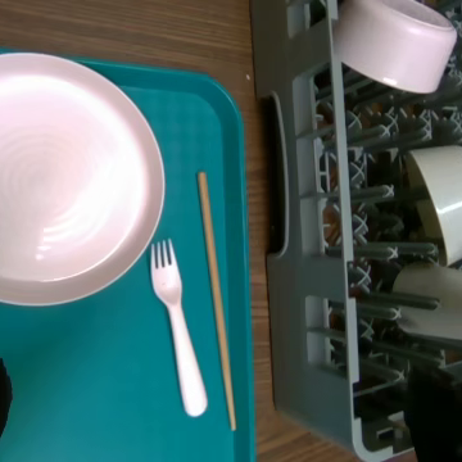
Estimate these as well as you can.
Toward the white fork at x=166, y=277 in the image: is the wooden chopstick at x=200, y=177 moved up or down? Down.
In the camera view, which way is the smooth teal plastic tray at x=84, y=350 from the white fork at x=166, y=277: left or right? Left.
Direction to move the white plate at x=30, y=179 so it's aligned with the gripper (right/left, image frame)? Right.
Would the gripper fingertips undershoot the white plate at x=30, y=179 given a forward move of 390 mm? Reply YES or NO. NO.
On screen, must the white fork at x=166, y=277 move down or up to reach the smooth teal plastic tray at x=84, y=350? Down.
In image coordinates, must the white plate at x=30, y=179 move up or down to reach the smooth teal plastic tray at x=84, y=350? Down.
Compared to the wooden chopstick at x=200, y=177, does the white plate at x=30, y=179 lie to the left or the right in this wrist-camera image? Left.
